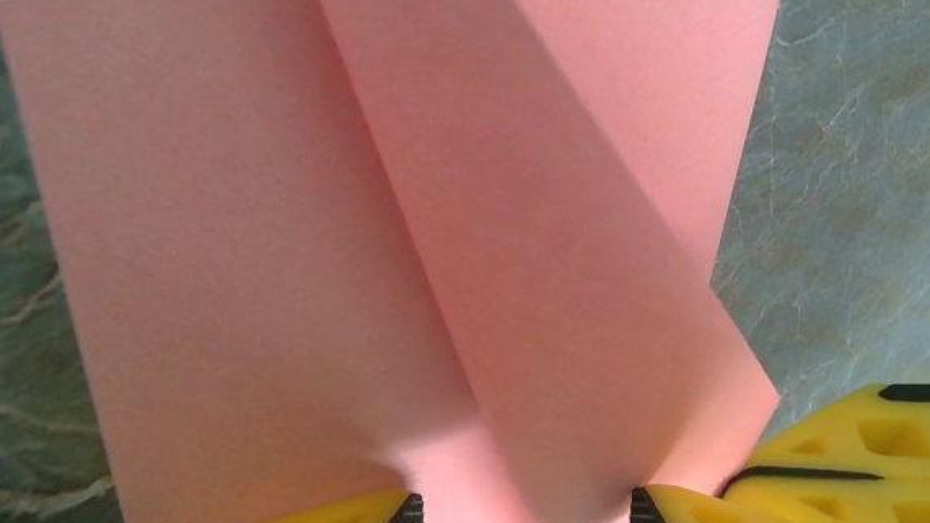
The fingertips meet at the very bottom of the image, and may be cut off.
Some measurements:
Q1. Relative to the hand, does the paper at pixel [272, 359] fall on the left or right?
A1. I'd say left.

